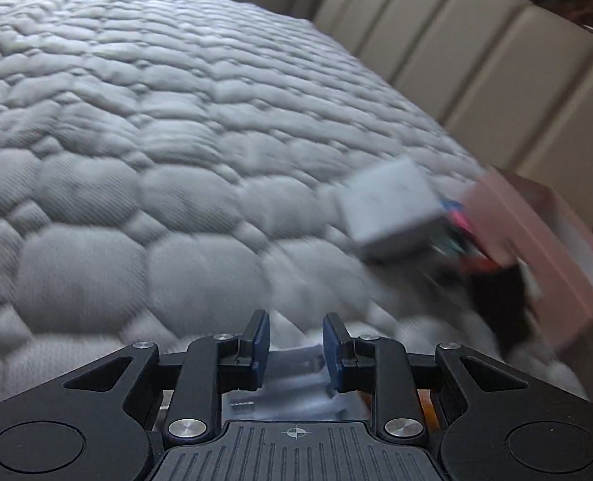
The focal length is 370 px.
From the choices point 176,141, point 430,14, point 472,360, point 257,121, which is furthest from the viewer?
point 430,14

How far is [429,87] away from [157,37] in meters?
0.540

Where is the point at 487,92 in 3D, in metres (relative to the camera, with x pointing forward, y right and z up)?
(0.568, 0.351, 0.271)

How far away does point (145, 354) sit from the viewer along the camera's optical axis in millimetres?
85

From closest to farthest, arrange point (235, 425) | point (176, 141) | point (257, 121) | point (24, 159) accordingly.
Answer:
point (235, 425), point (24, 159), point (176, 141), point (257, 121)

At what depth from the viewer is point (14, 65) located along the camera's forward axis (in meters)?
0.271

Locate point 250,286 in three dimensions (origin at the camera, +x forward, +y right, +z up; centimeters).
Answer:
(20.4, -2.6, -2.6)

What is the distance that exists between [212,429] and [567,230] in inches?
21.61

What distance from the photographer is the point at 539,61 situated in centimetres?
46.9

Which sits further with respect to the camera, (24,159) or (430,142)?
(430,142)

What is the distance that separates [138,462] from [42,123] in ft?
0.889

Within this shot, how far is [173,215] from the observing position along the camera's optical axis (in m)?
0.219

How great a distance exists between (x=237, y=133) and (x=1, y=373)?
11.02 inches

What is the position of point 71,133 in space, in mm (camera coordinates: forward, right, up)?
(228, -168, 79)

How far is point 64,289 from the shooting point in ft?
0.494

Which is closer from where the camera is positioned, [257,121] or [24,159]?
[24,159]

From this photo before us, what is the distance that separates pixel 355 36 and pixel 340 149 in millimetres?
719

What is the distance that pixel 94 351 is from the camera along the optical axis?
0.456ft

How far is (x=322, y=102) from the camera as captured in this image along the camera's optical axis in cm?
48.4

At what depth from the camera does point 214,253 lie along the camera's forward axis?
21.1cm

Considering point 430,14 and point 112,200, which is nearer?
point 112,200

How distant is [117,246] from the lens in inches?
7.23

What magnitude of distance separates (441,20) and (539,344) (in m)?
0.698
